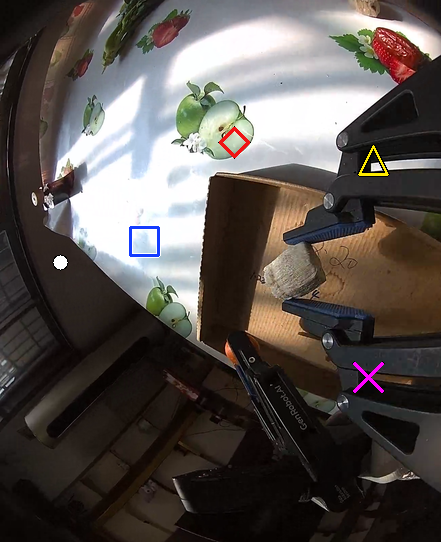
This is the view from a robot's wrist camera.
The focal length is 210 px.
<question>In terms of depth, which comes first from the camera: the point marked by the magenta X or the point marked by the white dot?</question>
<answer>point marked by the magenta X</answer>
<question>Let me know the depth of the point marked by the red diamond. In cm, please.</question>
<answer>15.9</answer>
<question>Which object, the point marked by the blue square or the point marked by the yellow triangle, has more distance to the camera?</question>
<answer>point marked by the blue square</answer>
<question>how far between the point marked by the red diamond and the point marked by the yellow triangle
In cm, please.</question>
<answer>13.3</answer>
